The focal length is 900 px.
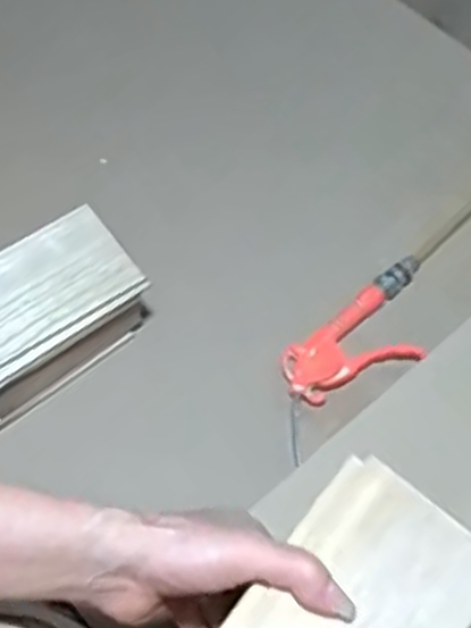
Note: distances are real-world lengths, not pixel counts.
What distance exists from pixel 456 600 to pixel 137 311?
414 mm

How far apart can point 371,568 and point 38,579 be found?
189 millimetres

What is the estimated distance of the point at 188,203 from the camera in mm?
1432

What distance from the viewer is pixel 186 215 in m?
1.413

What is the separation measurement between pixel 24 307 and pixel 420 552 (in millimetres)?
408

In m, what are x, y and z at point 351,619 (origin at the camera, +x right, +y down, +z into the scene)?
(0.063, 0.169, 0.501)

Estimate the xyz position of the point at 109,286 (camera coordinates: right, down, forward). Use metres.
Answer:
(-0.113, -0.024, 0.793)

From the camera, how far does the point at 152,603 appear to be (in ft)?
1.675

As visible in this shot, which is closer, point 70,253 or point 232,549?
point 232,549

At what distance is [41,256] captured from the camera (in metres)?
0.794

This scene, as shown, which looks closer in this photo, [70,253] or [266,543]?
[266,543]

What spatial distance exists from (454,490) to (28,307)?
0.380 m

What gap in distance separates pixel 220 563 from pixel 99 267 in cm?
37.2

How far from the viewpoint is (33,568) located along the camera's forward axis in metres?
0.475

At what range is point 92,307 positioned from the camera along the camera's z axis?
79.3cm

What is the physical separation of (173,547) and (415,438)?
0.257 metres

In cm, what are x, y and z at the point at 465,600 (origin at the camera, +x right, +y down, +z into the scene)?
(12.9, 16.2, 51.8)

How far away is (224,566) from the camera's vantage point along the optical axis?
1.621 feet

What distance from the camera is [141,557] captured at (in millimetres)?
489

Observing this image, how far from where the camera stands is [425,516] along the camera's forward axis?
1.753ft
